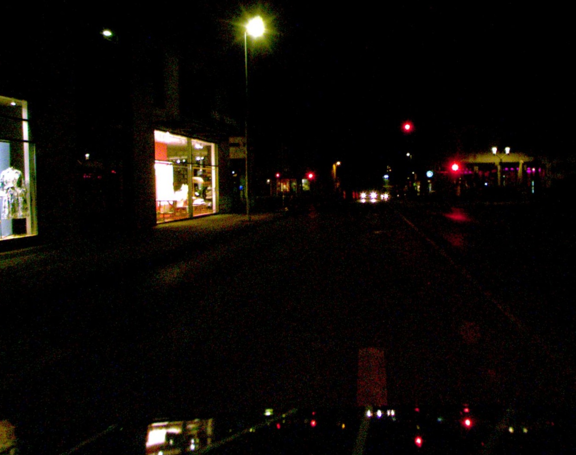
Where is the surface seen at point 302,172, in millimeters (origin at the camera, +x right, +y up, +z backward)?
(2327, 6885, -53305)

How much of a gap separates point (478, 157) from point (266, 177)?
89.1 feet

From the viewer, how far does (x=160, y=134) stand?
18147 millimetres

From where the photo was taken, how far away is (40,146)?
1174cm

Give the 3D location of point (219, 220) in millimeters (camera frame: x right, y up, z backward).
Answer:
(-2732, 339, -19591)

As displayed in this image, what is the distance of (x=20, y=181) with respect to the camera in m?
11.7

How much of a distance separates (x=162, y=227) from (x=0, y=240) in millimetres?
5803

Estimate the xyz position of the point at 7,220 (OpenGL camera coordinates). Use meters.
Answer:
(-6.25, 0.23, -11.35)

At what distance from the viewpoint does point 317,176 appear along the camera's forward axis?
52479 millimetres

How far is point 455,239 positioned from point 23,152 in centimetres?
1189

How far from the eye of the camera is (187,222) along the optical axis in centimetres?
1894

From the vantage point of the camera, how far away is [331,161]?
63472 millimetres

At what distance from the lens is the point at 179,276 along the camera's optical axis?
28.9 ft

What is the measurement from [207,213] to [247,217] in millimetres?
1957

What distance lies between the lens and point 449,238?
12050 millimetres

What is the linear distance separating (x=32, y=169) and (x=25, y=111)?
139cm

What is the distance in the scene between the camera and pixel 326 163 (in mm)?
58146
